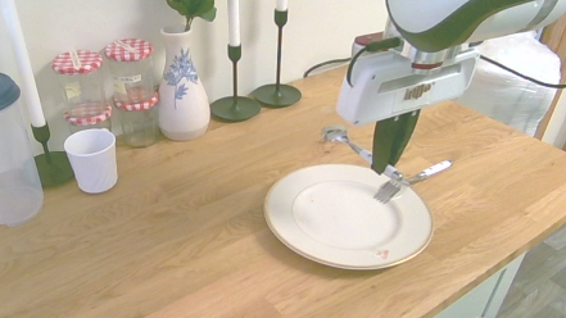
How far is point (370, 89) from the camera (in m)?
0.563
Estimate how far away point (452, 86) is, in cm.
63.5
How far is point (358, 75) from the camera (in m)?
0.556
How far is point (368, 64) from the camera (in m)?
0.553
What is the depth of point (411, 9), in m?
0.428
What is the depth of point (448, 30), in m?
0.415
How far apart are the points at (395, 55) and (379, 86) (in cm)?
4.0
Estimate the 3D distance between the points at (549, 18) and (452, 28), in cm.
12.3
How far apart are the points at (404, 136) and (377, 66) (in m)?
0.142
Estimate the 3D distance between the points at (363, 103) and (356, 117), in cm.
1.8
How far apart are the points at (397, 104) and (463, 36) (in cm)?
18.8
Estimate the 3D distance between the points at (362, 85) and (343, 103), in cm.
3.4
